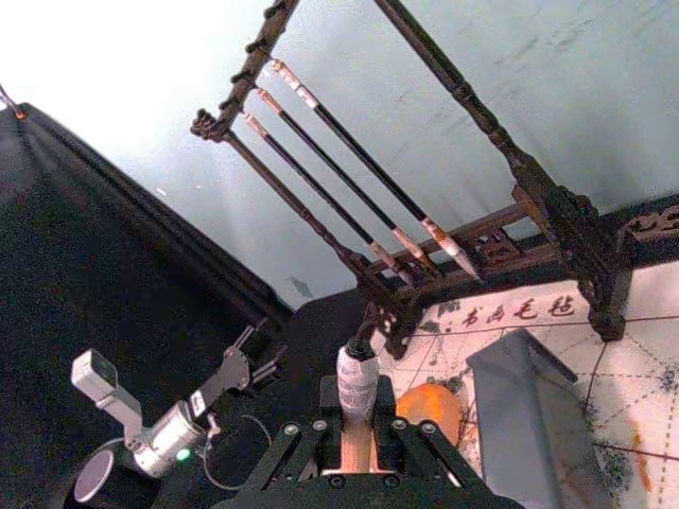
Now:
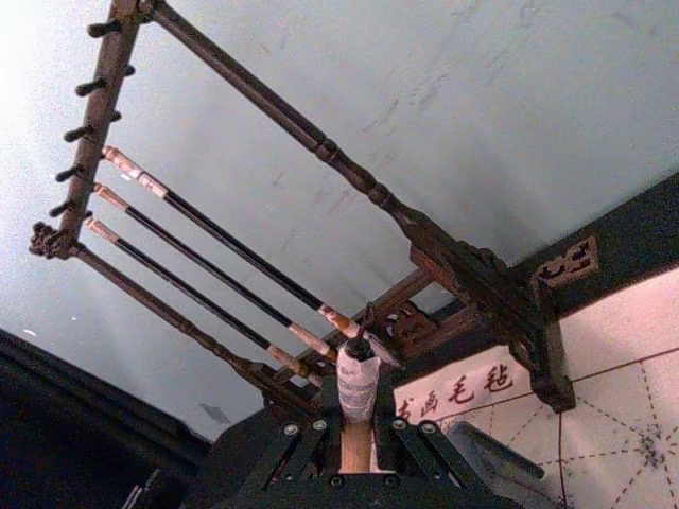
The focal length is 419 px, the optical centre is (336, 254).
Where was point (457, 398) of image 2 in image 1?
[522, 314]
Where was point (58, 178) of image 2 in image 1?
[233, 80]
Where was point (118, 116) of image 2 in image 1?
[284, 30]
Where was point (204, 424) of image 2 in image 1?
[290, 294]
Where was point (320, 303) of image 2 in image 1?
[425, 216]
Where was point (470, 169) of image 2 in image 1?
[591, 115]
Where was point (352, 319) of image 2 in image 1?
[448, 234]
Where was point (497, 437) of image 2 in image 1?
[548, 347]
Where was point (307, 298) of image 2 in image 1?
[414, 210]
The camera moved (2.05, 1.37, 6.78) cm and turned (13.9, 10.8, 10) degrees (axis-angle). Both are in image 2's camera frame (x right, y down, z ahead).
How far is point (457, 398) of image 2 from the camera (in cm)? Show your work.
Same point in image 1: (522, 314)
Lens distortion: small
Without the rotation = (522, 314) rotated by (-13.9, -10.8, -10) degrees = (457, 388)
Shift in y = 388 − 398 = -10 px
Pixels from centre = 388 − 254 = 134 px
Depth = (focal length × move down − pixels from centre × move ahead) / shift = (419 × 1.37 − 134 × 6.78) / (-10) = (574.03 − 908.52) / (-10) = -334.49 / (-10) = 33.4 cm
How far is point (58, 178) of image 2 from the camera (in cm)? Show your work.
Same point in image 1: (233, 80)
Lens distortion: small
Without the rotation = (233, 80) rotated by (-13.9, -10.8, -10) degrees = (133, 209)
Shift in x = 133 − 58 = 75 px
Pixels from centre = 133 − 336 = -203 px
Depth = (focal length × move right − pixels from centre × move ahead) / shift = (419 × 2.05 − (-203) × 6.78) / 75 = (858.95 − (-1376.34)) / 75 = 2235.29 / 75 = 29.8 cm
